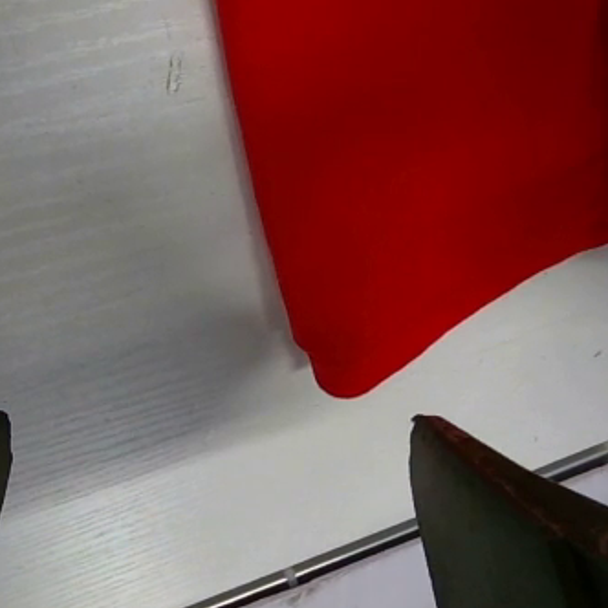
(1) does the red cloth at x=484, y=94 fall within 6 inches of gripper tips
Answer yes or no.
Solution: Yes.
